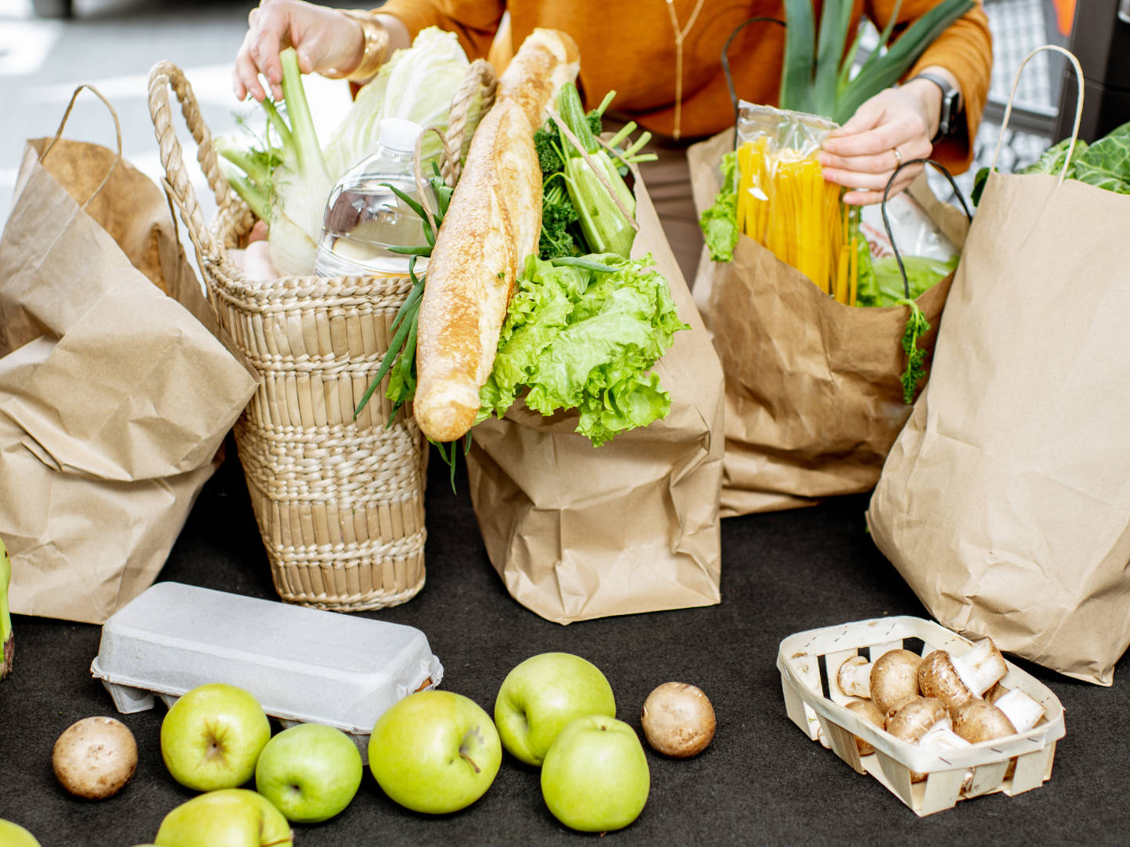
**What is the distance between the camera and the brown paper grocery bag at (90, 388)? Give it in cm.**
102.9 cm.

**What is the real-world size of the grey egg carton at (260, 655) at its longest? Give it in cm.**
22.2 cm.

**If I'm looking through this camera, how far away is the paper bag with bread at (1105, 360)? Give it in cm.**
97.6 cm.

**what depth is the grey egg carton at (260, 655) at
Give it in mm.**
957 mm.

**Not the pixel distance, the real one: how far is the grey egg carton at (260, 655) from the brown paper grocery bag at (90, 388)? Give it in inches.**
9.1 in.

